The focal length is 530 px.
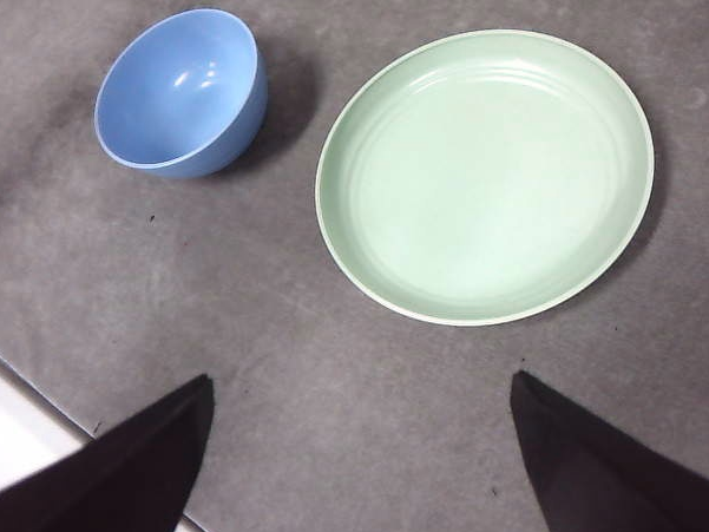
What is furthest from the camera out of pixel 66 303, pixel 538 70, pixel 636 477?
pixel 66 303

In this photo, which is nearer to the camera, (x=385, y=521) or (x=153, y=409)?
(x=153, y=409)

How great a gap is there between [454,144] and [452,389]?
16.0 cm

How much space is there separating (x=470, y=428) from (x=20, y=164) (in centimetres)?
46.0

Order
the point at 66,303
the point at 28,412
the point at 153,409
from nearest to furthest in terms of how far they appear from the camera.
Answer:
the point at 153,409
the point at 28,412
the point at 66,303

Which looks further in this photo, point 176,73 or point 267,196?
point 176,73

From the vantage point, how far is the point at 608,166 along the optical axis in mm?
313

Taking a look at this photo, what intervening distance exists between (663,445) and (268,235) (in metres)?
0.271

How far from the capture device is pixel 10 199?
1.587 ft

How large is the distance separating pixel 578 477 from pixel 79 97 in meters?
0.542

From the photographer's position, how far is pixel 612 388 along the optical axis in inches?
11.04

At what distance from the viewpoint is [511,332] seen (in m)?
0.307

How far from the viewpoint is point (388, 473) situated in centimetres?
30.2

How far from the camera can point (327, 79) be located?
1.362 feet

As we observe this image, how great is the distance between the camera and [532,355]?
0.299 m

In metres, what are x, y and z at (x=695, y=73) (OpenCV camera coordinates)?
(0.209, -0.118, 0.323)

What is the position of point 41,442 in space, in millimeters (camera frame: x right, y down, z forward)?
(-221, 125, 382)

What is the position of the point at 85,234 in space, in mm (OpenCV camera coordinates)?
(-220, -26, 440)

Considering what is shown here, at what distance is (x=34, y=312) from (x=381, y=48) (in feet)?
1.123

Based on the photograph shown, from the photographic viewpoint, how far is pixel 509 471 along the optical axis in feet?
0.929

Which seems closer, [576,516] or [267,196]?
[576,516]

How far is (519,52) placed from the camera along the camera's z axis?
1.137 ft

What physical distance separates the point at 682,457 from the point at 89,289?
407 millimetres
